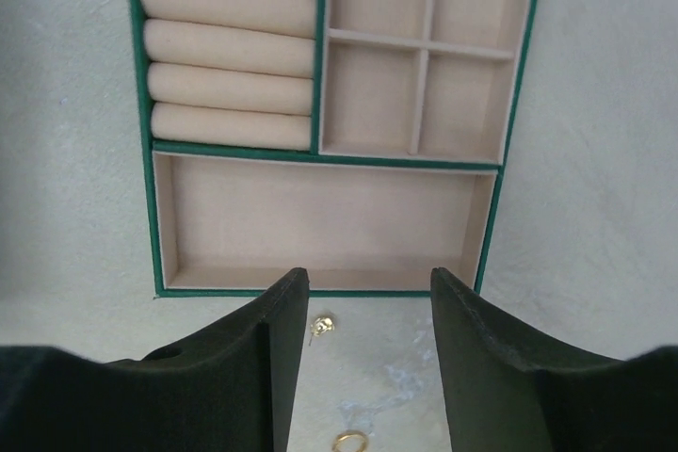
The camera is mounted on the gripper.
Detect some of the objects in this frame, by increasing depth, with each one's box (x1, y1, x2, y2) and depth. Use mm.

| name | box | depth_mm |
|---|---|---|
| green jewelry box | [131, 0, 536, 297] | 194 |
| small gold earring | [310, 315, 335, 337] | 225 |

